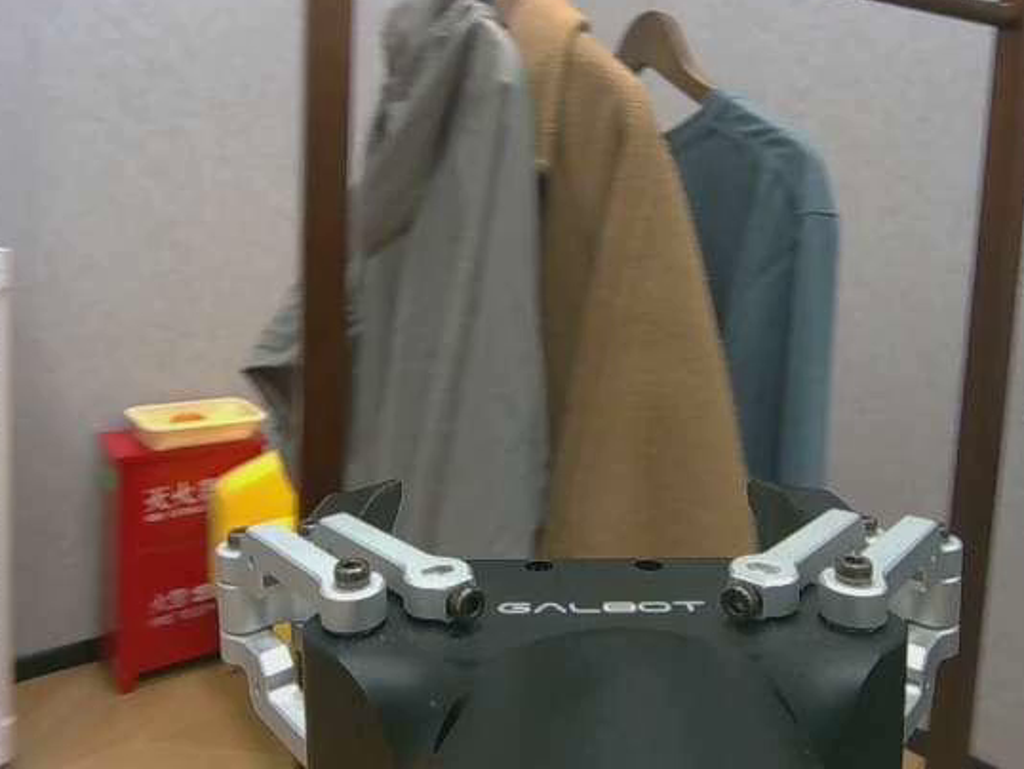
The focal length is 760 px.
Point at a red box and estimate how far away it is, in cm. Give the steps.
Pixel: (160, 587)
Edges: (182, 450), (182, 661)
Apparent span = 661 − 450 = 211 px
Real span ≈ 50.3 cm
Depth = focal length × real span / apparent span = 760 × 50.3 / 211 = 181.2 cm
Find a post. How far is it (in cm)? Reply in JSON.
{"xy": [334, 250], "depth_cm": 66.8}
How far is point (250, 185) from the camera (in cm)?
198.7
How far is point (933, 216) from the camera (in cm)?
151.1
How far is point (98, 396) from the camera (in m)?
1.82
